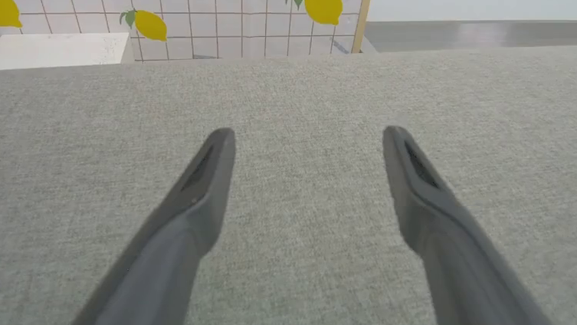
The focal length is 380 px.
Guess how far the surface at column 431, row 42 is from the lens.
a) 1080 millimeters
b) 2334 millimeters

a

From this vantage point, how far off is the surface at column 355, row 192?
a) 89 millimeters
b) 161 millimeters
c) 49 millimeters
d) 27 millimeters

b

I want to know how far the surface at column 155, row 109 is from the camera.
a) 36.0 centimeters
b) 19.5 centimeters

b

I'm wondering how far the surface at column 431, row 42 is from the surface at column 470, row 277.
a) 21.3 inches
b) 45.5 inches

b

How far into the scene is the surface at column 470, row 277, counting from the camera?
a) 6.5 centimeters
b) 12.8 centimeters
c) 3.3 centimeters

a

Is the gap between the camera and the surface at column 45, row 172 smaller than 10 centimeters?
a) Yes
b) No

b

